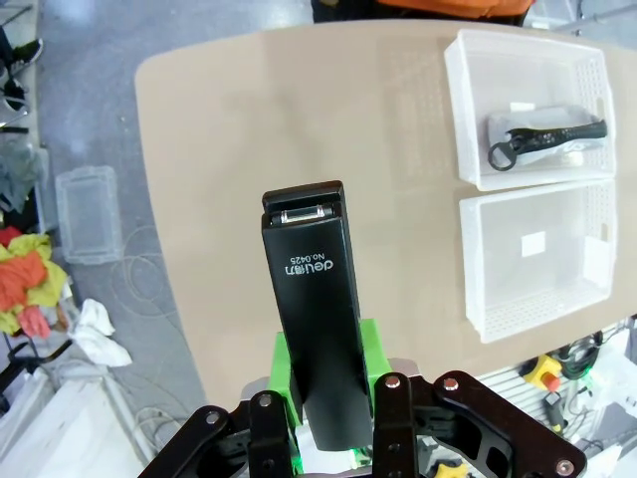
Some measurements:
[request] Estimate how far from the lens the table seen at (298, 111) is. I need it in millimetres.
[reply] I'd say 457 millimetres.
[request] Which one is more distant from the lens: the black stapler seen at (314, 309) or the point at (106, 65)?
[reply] The point at (106, 65) is deeper.
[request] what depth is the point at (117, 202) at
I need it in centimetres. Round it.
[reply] 130 centimetres, roughly.
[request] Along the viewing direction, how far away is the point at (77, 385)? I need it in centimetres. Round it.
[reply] The camera is 141 centimetres from the point at (77, 385).
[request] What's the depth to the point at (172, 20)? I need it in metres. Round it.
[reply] That's 1.16 metres.
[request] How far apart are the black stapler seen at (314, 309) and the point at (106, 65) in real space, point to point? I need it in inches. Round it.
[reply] approx 61 inches
